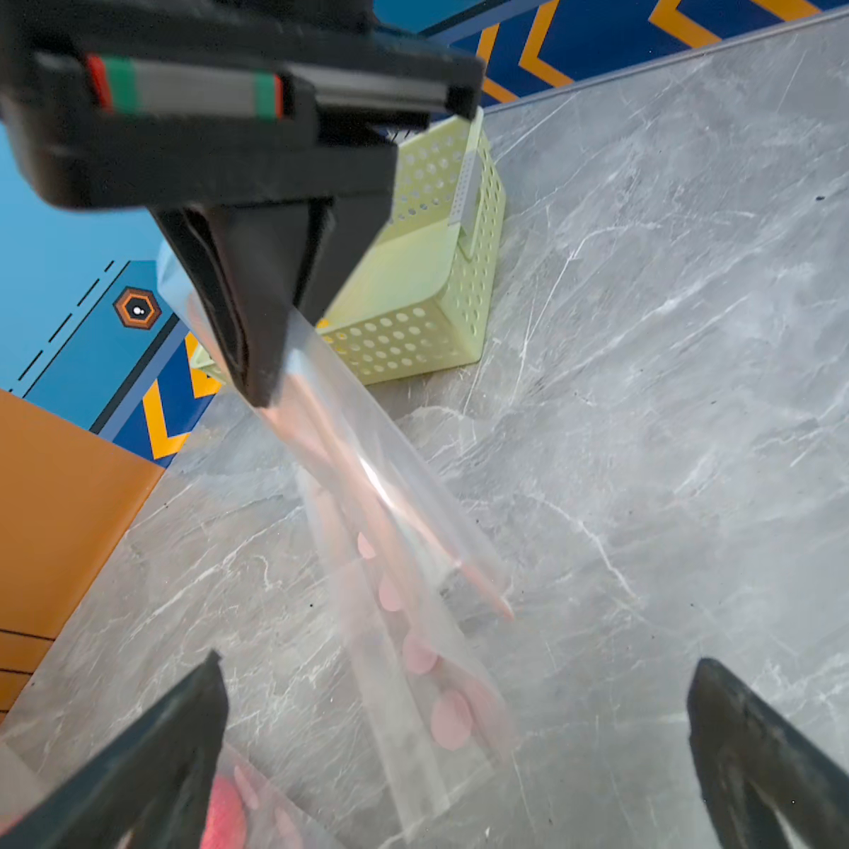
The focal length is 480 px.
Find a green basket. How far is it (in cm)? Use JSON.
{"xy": [402, 325], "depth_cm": 34.8}
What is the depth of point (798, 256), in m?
0.290
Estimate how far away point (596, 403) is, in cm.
31.2
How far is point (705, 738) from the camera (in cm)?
9.1
